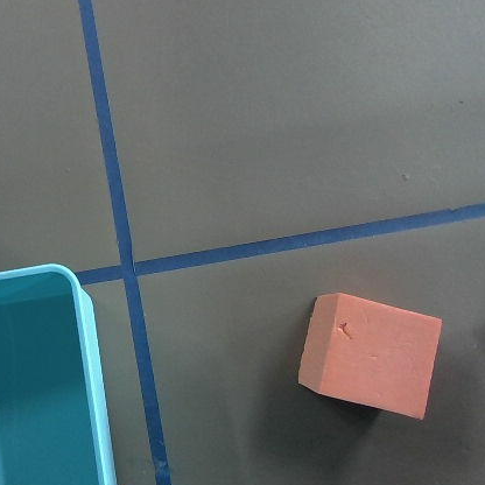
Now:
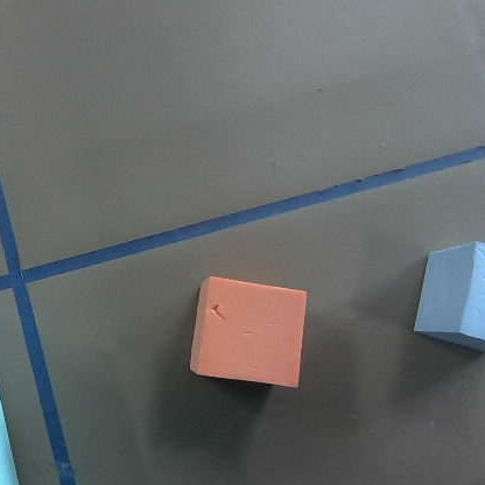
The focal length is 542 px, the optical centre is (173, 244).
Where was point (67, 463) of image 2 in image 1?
[164, 462]
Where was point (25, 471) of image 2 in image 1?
[121, 465]
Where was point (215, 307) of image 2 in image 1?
[342, 325]
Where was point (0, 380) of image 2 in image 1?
[104, 371]
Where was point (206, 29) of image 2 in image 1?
[345, 27]
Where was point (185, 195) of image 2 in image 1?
[308, 201]
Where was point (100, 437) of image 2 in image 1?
[199, 441]
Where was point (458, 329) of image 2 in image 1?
out of view
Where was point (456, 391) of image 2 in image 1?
out of view
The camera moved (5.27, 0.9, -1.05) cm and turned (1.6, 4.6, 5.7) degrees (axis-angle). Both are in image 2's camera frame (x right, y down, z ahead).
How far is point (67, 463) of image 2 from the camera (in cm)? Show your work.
Match in image 1: (164, 462)
Lens distortion: small
Corrected for the turn = (164, 462) rotated by (-1.6, -4.6, -5.7) degrees = (143, 482)
Shift in x = 143 − 67 = 76 px
Pixels from centre = 143 − 173 = -30 px
Depth = (focal length × move right − pixels from centre × move ahead) ÷ shift = (542 × 5.27 − (-30) × (-1.05)) ÷ 76 = (2856.34 − 31.5) ÷ 76 = 2824.84 ÷ 76 = 37.2 cm
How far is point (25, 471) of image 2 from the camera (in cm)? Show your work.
Match in image 1: (121, 465)
Lens distortion: small
Corrected for the turn = (121, 465) rotated by (-1.6, -4.6, -5.7) degrees = (99, 491)
Shift in x = 99 − 25 = 74 px
Pixels from centre = 99 − 173 = -74 px
Depth = (focal length × move right − pixels from centre × move ahead) ÷ shift = (542 × 5.27 − (-74) × (-1.05)) ÷ 74 = (2856.34 − 77.7) ÷ 74 = 2778.64 ÷ 74 = 37.5 cm
